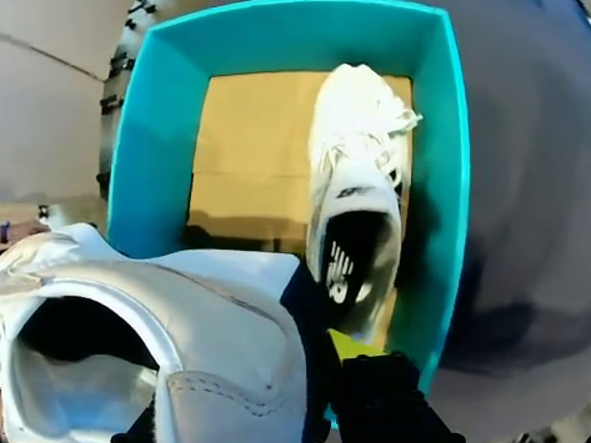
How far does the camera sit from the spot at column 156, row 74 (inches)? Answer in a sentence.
The range from the camera to the spot at column 156, row 74 is 9.0 inches.

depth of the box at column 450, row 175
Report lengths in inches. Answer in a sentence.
The camera depth at the box at column 450, row 175 is 6.9 inches.

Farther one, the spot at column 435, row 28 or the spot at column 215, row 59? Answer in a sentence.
As for the spot at column 435, row 28 and the spot at column 215, row 59, the farther away is the spot at column 215, row 59.

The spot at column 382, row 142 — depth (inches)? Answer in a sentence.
The depth of the spot at column 382, row 142 is 8.1 inches.

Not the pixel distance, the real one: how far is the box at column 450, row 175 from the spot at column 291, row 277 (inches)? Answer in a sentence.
The 3D distance between the box at column 450, row 175 and the spot at column 291, row 277 comes to 5.8 inches.

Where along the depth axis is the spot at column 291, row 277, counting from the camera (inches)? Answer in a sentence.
The range from the camera to the spot at column 291, row 277 is 4.5 inches.

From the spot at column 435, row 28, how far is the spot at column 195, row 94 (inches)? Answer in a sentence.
distance from the spot at column 435, row 28 to the spot at column 195, row 94 is roughly 11.6 inches

